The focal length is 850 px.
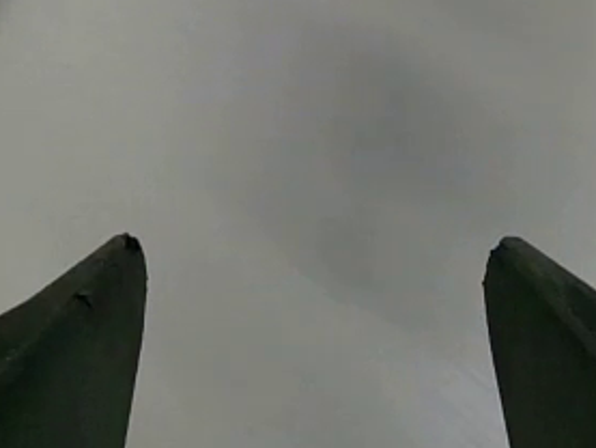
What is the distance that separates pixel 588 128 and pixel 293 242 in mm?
120

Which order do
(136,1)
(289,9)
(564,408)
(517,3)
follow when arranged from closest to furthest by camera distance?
(564,408) → (517,3) → (289,9) → (136,1)

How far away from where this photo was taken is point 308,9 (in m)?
0.31

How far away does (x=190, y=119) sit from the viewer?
0.34 metres

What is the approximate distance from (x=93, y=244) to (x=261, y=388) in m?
0.10

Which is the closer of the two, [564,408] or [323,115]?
[564,408]

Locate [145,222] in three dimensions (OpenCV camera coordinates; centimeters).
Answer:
(-6.4, -0.1, 35.9)

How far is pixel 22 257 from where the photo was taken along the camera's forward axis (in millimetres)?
387

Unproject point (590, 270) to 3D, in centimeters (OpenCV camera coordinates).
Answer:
(10.2, 1.6, 29.4)

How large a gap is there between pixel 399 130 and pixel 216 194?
8.1 cm

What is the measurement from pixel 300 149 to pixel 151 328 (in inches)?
4.08

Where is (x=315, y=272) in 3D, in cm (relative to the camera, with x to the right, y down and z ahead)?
(0.7, 1.8, 33.4)

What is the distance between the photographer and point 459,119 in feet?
0.99

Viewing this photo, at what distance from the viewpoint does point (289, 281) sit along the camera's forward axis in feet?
1.11

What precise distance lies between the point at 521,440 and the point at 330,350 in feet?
0.69

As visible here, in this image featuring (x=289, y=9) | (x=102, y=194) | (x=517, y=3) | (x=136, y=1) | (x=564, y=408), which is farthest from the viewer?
(x=102, y=194)

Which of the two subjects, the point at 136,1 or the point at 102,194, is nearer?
the point at 136,1

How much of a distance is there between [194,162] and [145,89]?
0.121 feet

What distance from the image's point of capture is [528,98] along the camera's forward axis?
0.29m

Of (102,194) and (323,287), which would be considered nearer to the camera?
(323,287)

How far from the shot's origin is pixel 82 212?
0.37 meters

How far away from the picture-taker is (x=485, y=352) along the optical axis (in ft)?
1.03

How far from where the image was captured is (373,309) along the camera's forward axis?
32.8cm
